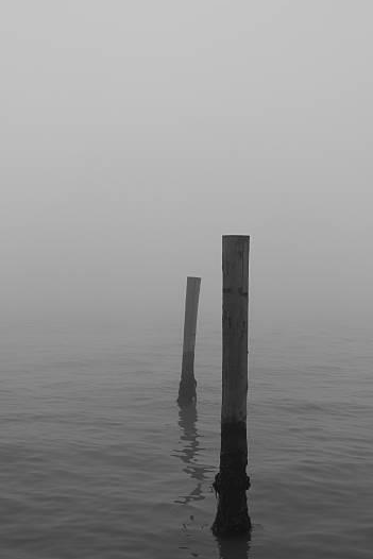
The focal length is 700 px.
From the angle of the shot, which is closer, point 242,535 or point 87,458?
point 242,535

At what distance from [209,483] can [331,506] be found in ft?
6.74

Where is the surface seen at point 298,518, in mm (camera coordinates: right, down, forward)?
(1563, 3343, 9723)

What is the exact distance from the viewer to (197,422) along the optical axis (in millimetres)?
15826

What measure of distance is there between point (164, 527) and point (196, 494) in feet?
4.73

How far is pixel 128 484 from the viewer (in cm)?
1112

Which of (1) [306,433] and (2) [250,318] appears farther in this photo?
(2) [250,318]

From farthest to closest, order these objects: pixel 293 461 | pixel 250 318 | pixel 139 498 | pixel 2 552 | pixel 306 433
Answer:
1. pixel 250 318
2. pixel 306 433
3. pixel 293 461
4. pixel 139 498
5. pixel 2 552

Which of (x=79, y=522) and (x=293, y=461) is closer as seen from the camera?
(x=79, y=522)

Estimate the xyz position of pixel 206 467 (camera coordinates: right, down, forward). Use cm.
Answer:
(36, 331, 1225)

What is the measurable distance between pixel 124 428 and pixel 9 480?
165 inches

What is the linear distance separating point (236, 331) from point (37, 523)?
3748 mm

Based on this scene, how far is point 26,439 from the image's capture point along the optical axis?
14.0 m

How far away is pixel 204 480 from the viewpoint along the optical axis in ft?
37.4

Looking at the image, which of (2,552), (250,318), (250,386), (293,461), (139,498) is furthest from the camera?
(250,318)

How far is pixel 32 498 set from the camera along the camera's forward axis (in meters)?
10.4

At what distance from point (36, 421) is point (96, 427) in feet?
5.12

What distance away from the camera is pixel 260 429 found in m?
15.3

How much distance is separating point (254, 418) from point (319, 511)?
261 inches

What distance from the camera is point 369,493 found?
1077 centimetres

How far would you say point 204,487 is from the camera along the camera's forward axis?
11068mm

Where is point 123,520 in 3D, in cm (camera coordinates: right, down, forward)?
(-86, 330, 954)

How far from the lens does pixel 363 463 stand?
12376 millimetres
